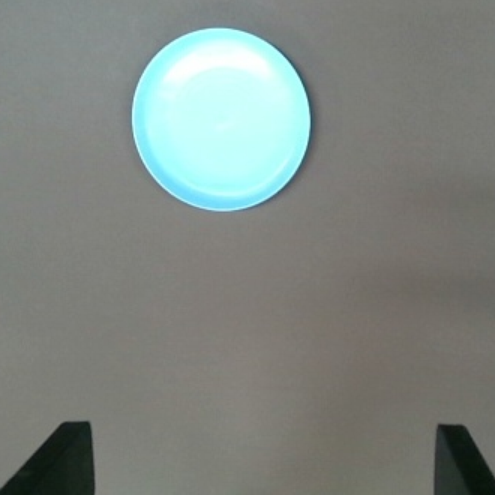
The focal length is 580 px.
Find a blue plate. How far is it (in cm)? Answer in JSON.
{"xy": [221, 104], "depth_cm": 60.4}
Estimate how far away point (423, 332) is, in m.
0.654
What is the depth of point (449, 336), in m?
0.653
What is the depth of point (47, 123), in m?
0.625
